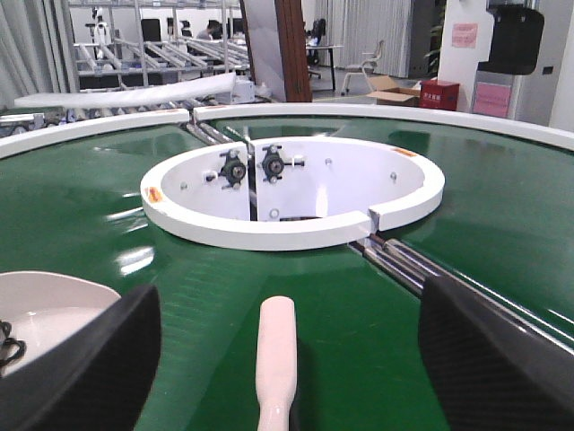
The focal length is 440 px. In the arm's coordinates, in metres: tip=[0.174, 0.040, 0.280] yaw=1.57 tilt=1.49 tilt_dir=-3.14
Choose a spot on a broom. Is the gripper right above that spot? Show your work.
Broom: pixel (275, 351)
Going straight down, the gripper lands: below the picture
Offset right in the picture ≈ -0.007 m
Offset up in the picture ≈ 0.221 m
Picture right, in the arm's axes = (cos(yaw), sin(yaw)) = (cos(1.57), sin(1.57)) = (0.001, 1.000)
Picture up, in the arm's axes = (-sin(yaw), cos(yaw)) = (-1.000, 0.001)
Move = offset right × picture right + offset up × picture up = -0.007 × (0.001, 1.000) + 0.221 × (-1.000, 0.001) = (-0.221, -0.007) m
Goal = tip + move = (0.174, 0.040) + (-0.221, -0.007) = (-0.047, 0.033) m
Length of the move = √((-0.221)² + (-0.007)²) = 0.221 m
Lined up (within 0.02 m)? 0.221 ≥ 0.02, so no
